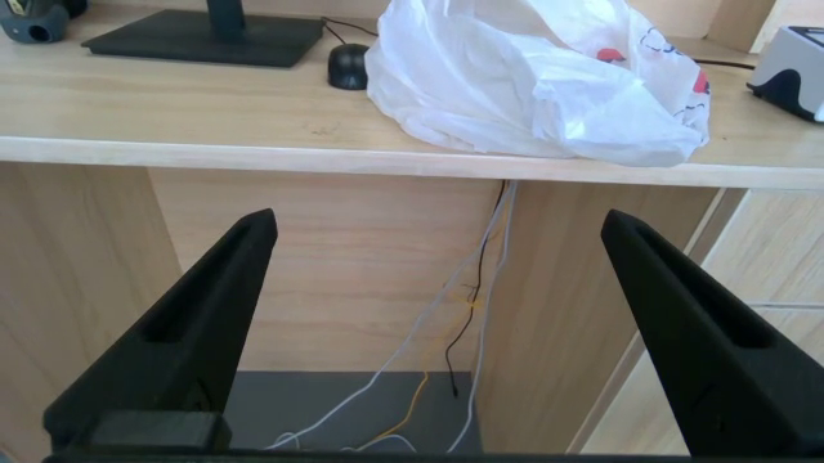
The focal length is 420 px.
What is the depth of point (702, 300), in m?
0.096
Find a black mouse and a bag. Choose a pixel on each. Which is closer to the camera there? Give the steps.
Black mouse: at (348, 64), depth ≈ 41.5 cm
Bag: at (528, 77), depth ≈ 22.2 cm
Depths: 22.2 < 41.5
Answer: bag
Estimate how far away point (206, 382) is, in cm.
8.4
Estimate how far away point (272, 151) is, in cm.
31.3
